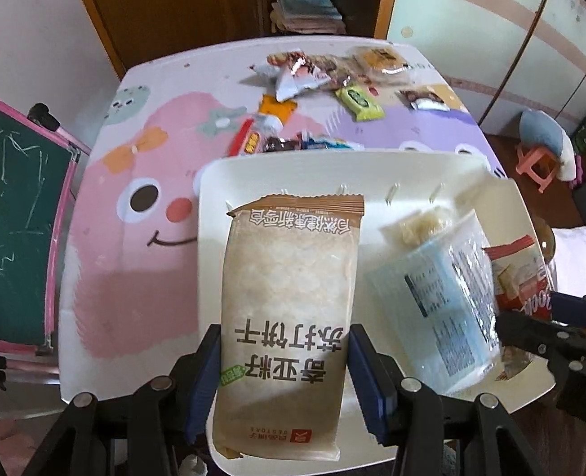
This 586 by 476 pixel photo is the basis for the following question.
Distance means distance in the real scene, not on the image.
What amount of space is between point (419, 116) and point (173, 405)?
462 millimetres

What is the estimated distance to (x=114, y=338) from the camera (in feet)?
0.794

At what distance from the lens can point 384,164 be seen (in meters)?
0.245

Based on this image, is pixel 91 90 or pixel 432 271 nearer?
pixel 432 271

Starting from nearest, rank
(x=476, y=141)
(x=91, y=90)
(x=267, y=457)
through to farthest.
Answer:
(x=267, y=457), (x=476, y=141), (x=91, y=90)

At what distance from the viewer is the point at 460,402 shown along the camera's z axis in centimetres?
6.5

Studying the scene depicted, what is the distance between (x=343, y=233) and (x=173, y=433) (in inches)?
3.85

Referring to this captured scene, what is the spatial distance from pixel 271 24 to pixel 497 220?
148.1cm

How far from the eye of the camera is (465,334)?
0.209m

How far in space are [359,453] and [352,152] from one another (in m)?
0.240

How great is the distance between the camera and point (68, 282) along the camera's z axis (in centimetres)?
26.6

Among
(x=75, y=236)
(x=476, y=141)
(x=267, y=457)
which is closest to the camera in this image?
(x=267, y=457)

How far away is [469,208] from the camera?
29.6cm

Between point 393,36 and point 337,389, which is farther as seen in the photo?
point 393,36

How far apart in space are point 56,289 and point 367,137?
632mm

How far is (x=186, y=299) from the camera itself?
26.1cm

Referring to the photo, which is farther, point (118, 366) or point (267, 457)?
point (118, 366)

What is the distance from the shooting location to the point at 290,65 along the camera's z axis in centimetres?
33.1

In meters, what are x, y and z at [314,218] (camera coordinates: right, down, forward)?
(0.009, -0.008, 0.118)

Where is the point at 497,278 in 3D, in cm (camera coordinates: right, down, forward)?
(11.3, 1.9, 12.1)

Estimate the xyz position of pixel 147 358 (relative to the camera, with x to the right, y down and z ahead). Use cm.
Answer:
(-14.9, 12.1, 23.5)

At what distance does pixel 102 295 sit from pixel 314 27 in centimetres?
120.6

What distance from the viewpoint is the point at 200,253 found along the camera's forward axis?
18.7cm
